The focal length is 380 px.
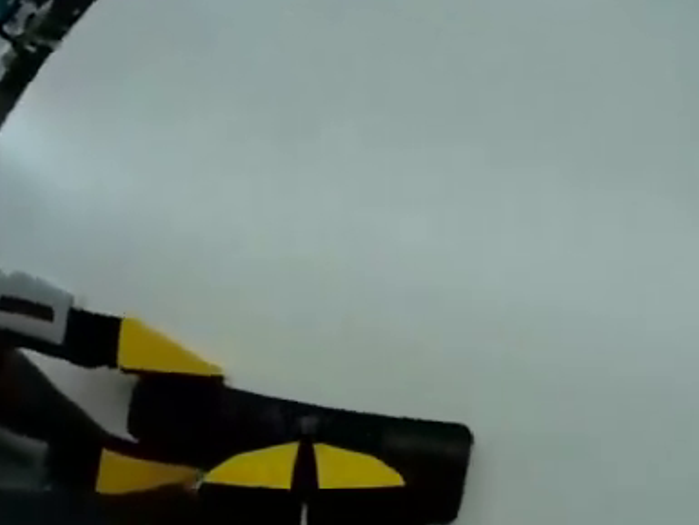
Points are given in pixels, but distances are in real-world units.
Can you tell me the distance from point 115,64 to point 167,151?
9.40 inches

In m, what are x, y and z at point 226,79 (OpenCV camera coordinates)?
(-0.088, -0.136, 0.249)

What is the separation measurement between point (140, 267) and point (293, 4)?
9.45 inches

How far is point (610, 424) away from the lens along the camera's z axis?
112 mm

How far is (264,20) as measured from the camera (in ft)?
0.877

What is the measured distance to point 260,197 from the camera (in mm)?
197

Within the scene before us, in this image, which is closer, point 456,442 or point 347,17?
point 456,442

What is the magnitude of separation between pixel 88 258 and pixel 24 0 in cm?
197.5

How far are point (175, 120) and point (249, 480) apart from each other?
256mm

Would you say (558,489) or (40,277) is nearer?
(558,489)

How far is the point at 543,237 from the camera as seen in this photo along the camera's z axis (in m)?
0.146

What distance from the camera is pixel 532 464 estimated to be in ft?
0.384

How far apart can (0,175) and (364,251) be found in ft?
1.869

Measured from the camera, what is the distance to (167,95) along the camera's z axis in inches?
10.63

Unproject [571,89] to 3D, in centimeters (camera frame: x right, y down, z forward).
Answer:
(12.0, -8.9, 16.5)

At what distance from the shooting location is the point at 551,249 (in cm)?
14.4

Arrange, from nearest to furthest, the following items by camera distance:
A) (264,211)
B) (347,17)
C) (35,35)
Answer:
(264,211), (347,17), (35,35)

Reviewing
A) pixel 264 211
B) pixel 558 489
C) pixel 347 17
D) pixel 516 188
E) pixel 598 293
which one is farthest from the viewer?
pixel 347 17

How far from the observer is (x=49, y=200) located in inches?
11.11

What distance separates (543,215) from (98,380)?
246 mm

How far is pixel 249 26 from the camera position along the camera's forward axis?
0.271 metres

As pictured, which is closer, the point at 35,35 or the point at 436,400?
the point at 436,400

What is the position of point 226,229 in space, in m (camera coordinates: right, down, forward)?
(-0.065, -0.017, 0.196)
